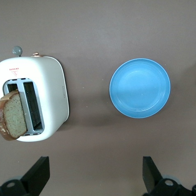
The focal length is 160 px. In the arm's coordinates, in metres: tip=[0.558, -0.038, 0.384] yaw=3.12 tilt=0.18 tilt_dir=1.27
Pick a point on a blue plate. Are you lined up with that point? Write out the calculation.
Blue plate: at (140, 87)
Going straight down, the gripper lands at: (108, 89)
Gap right in the picture ≈ 0.105 m
Gap up in the picture ≈ 0.000 m
Picture right, in the arm's axes = (cos(yaw), sin(yaw)) = (cos(3.12), sin(3.12)) = (-1.000, 0.022)
Picture up, in the arm's axes = (-sin(yaw), cos(yaw)) = (-0.022, -1.000)
Move = gap right * picture right + gap up * picture up = 0.105 * (-1.000, 0.022) + 0.000 * (-0.022, -1.000) = (-0.105, 0.002) m
Target = tip + move = (0.558, -0.038) + (-0.105, 0.002) = (0.453, -0.036) m
Length of the move = sqrt((-0.105)^2 + 0.002^2) = 0.105 m
Lined up (within 0.02 m)? 0.105 >= 0.02, so no
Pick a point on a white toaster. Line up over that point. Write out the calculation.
White toaster: at (52, 94)
Going straight down, the gripper lands at: (108, 89)
Gap right in the picture ≈ -0.145 m
Gap up in the picture ≈ 0.013 m, after correcting for the viewing angle (in raw pixels, the point is below the landing spot)
Picture right, in the arm's axes = (cos(yaw), sin(yaw)) = (cos(3.12), sin(3.12)) = (-1.000, 0.022)
Picture up, in the arm's axes = (-sin(yaw), cos(yaw)) = (-0.022, -1.000)
Move = gap right * picture right + gap up * picture up = -0.145 * (-1.000, 0.022) + 0.013 * (-0.022, -1.000) = (0.145, -0.016) m
Target = tip + move = (0.558, -0.038) + (0.145, -0.016) = (0.703, -0.054) m
Length of the move = sqrt(0.145^2 + (-0.016)^2) = 0.146 m
Lined up already (within 0.02 m)? 0.146 >= 0.02, so no
